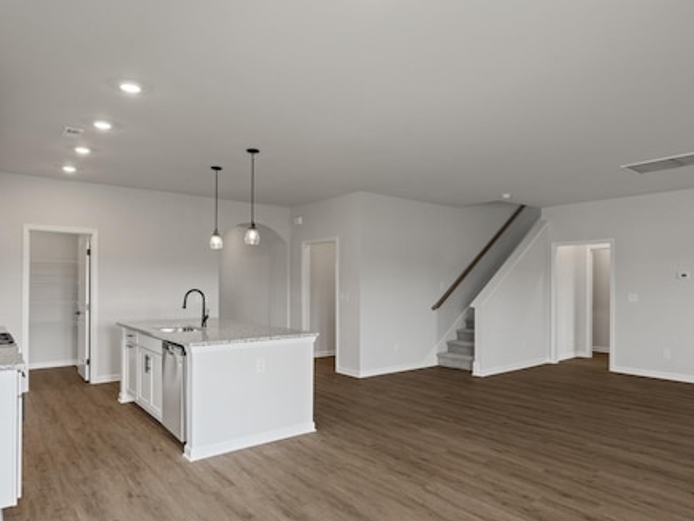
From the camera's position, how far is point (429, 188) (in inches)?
250

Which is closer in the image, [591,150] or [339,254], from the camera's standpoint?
[591,150]

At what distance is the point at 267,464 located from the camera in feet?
11.6

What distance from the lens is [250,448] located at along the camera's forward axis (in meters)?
3.88

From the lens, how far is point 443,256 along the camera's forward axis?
25.2 feet

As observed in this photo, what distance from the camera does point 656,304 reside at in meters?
6.58

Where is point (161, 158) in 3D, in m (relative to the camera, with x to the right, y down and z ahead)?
(-1.82, -1.00, 5.01)

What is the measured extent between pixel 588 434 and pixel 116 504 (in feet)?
12.1

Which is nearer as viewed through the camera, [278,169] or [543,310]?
[278,169]

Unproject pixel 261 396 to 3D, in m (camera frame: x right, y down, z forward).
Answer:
(-0.70, 1.12, 4.05)

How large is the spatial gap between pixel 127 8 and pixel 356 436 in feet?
11.1

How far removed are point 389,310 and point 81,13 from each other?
521cm

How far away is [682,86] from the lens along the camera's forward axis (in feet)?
10.1

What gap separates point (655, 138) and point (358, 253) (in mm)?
3585

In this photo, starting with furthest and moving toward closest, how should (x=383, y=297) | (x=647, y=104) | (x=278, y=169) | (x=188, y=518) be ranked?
(x=383, y=297)
(x=278, y=169)
(x=647, y=104)
(x=188, y=518)

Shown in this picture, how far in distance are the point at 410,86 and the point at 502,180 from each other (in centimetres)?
307

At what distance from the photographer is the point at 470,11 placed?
2.31 m

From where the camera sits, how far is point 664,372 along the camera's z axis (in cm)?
650

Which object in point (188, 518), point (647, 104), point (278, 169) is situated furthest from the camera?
point (278, 169)

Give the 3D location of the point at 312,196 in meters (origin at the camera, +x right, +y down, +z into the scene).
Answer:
(-0.47, -0.88, 6.95)

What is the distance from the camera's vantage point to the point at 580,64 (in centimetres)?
280

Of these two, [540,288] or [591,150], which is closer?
[591,150]

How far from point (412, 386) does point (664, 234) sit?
394 centimetres
